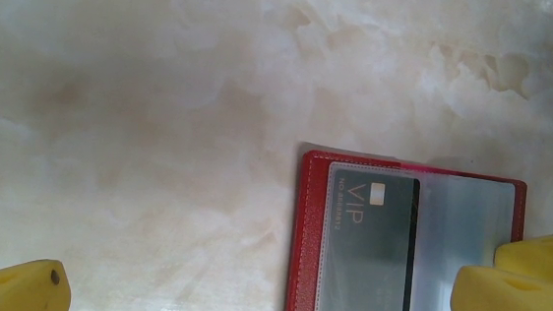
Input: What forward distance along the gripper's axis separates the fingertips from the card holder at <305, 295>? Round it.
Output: 0.06 m
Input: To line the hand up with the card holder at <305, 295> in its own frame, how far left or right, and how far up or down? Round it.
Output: 0.02 m to the right, 0.08 m down
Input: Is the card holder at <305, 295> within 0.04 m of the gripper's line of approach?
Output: no
